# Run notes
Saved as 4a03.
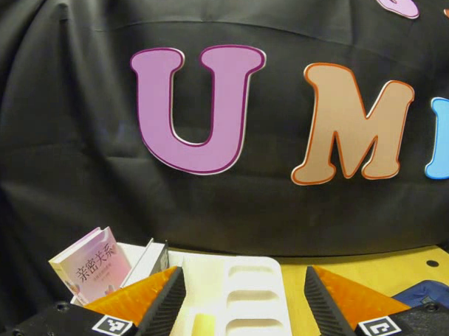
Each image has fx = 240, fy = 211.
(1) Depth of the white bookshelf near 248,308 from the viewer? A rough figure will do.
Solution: Close to 320 mm.
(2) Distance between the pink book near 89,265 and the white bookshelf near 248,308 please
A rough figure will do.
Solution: Just about 274 mm.
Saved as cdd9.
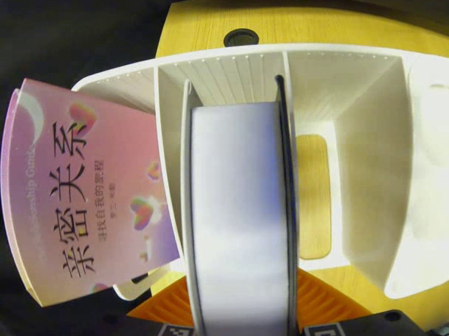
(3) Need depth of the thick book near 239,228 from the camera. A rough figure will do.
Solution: The camera is 84 mm from the thick book near 239,228.
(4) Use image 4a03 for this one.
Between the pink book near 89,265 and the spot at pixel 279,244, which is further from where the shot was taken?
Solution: The spot at pixel 279,244 sits farther back.
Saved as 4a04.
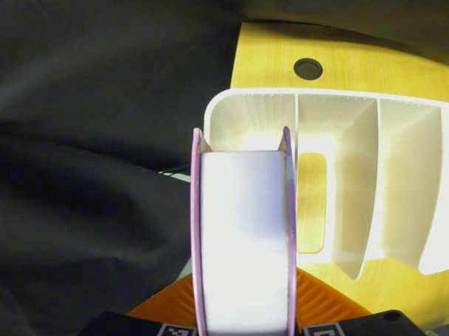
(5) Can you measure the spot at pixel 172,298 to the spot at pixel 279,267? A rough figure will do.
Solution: Just about 57 mm.
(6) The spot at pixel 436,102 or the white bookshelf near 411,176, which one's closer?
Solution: The spot at pixel 436,102 is closer to the camera.
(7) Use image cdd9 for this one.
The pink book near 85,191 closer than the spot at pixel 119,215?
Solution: yes
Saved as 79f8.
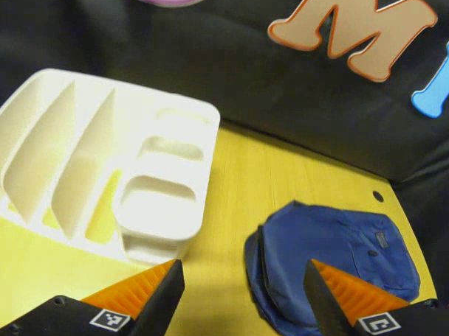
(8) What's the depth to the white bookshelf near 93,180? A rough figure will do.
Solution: Somewhere near 384 mm.
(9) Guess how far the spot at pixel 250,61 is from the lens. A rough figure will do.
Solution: 454 mm or so.
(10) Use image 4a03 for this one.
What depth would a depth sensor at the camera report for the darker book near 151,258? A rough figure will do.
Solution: It's about 340 mm away.
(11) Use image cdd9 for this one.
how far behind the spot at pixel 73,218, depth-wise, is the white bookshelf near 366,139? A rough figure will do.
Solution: About 78 mm.
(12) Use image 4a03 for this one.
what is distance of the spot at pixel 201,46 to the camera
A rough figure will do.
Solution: 473 mm.
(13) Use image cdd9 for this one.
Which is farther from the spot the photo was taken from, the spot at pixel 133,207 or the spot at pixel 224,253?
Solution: The spot at pixel 133,207 is the farther one.
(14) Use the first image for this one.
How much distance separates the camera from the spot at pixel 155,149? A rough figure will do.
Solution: Around 558 mm.
